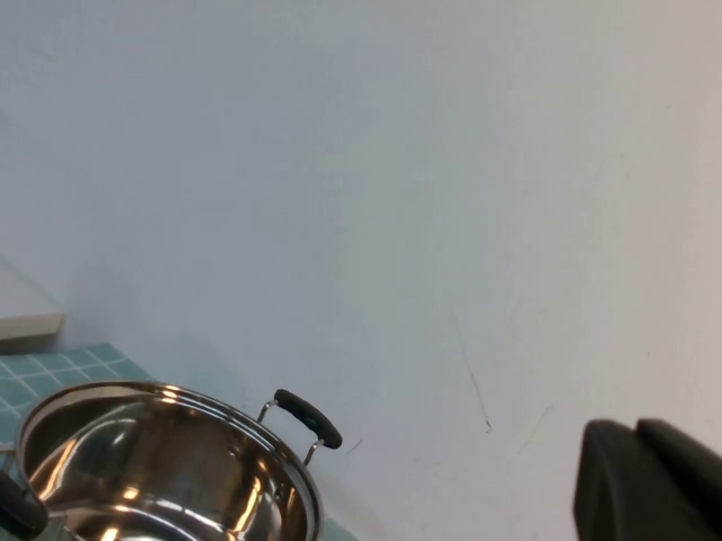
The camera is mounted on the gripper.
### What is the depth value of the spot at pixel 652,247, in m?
Roughly 0.57 metres

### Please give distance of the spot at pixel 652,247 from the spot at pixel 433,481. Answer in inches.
Roughly 12 inches

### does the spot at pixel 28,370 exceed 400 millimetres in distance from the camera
Yes

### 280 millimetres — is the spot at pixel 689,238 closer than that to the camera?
No

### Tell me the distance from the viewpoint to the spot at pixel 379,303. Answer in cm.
Roughly 71 centimetres

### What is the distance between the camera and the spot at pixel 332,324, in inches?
Roughly 29 inches

